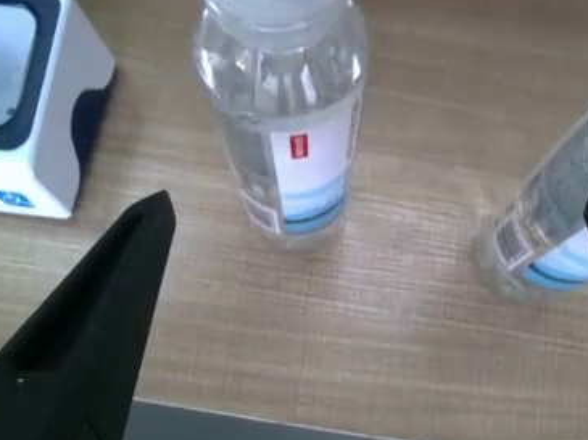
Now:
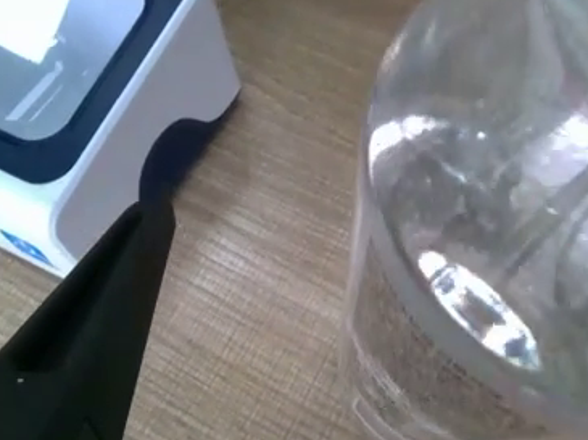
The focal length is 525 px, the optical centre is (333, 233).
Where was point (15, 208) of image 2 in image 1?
[1, 170]
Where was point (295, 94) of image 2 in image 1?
[155, 54]
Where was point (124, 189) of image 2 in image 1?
[64, 143]
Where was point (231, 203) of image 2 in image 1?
[136, 139]
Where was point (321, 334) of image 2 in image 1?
[220, 201]
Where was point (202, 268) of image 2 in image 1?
[130, 184]
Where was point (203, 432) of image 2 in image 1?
[165, 277]
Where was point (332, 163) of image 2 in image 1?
[195, 94]
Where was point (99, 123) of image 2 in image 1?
[36, 103]
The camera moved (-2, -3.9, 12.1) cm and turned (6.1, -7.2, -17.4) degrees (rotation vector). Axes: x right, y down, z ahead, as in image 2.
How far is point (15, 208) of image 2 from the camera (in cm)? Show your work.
Same point in image 1: (1, 170)
Lens distortion: small
Without the rotation = (1, 170) rotated by (-6.1, 7.2, 17.4) degrees = (113, 148)
Parallax in x = 113 − 15 = 98 px
Pixels from centre = 113 − 333 = -220 px
Depth = (focal length × move right − pixels from centre × move ahead) ÷ parallax = (525 × (-2) − (-220) × 12.1) ÷ 98 = (-1050 − (-2662)) ÷ 98 = 1612 ÷ 98 = 16.4 cm
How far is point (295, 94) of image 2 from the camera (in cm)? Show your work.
Same point in image 1: (155, 54)
Lens distortion: small
Without the rotation = (155, 54) rotated by (-6.1, 7.2, 17.4) degrees = (279, 85)
Parallax in x = 279 − 295 = -16 px
Pixels from centre = 279 − 333 = -54 px
Depth = (focal length × move right − pixels from centre × move ahead) ÷ parallax = (525 × (-2) − (-54) × 12.1) ÷ (-16) = (-1050 − (-653.4)) ÷ (-16) = -396.6 ÷ (-16) = 24.8 cm
